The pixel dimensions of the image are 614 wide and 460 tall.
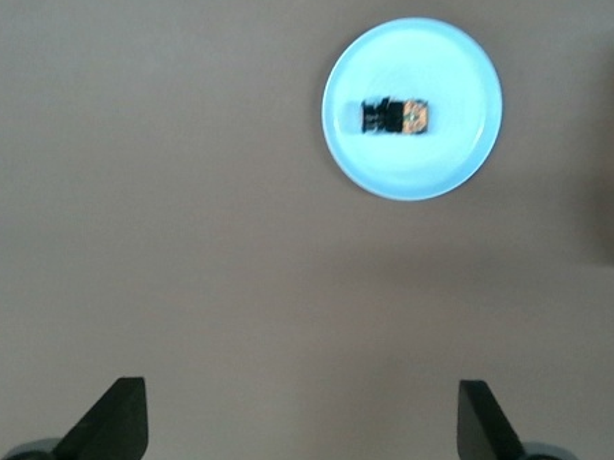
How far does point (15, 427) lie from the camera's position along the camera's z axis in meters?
0.67

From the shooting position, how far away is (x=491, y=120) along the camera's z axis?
542 mm

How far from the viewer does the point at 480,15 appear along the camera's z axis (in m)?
0.53

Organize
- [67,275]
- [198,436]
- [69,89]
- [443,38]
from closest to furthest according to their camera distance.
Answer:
1. [443,38]
2. [69,89]
3. [67,275]
4. [198,436]

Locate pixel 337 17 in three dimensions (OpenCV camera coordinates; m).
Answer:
(0.031, -0.222, 0.540)

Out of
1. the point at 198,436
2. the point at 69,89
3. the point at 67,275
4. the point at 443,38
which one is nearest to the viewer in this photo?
the point at 443,38

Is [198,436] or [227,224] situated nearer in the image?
[227,224]

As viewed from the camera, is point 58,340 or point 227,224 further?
point 58,340

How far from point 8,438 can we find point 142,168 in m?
0.39

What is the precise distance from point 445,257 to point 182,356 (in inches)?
12.93

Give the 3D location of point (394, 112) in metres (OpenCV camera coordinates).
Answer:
(0.089, -0.119, 0.529)

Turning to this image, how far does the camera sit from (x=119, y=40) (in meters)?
0.56

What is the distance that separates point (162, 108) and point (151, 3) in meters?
0.11

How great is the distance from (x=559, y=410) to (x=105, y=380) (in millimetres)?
548

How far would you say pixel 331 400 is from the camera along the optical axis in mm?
644

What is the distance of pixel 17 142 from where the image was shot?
23.21 inches

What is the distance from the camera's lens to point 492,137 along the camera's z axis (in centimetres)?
54.3

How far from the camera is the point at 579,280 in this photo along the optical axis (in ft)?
1.94

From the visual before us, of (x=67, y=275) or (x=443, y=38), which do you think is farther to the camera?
(x=67, y=275)

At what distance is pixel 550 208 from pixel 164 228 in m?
0.43

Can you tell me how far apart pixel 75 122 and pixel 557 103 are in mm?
519

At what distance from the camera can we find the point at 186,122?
0.57 m

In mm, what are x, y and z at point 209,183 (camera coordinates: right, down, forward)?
(-106, -52, 588)
